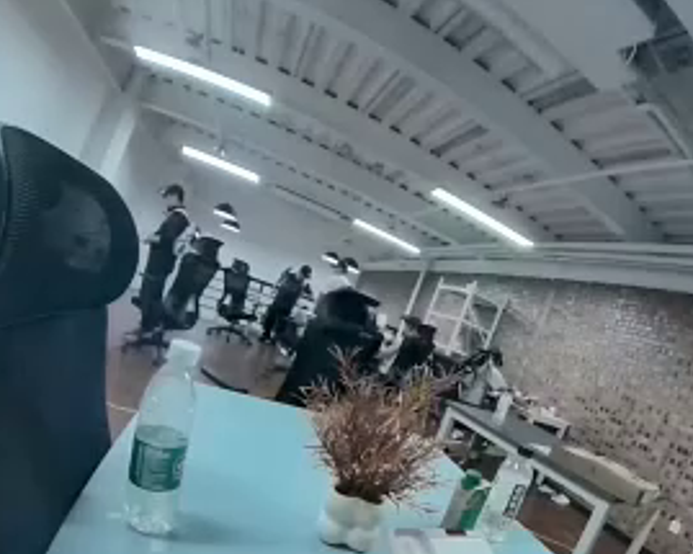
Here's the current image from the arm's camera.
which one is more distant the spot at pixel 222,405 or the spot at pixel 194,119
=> the spot at pixel 194,119
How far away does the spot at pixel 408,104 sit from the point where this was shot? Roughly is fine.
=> 392 cm
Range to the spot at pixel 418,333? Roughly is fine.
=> 475 cm
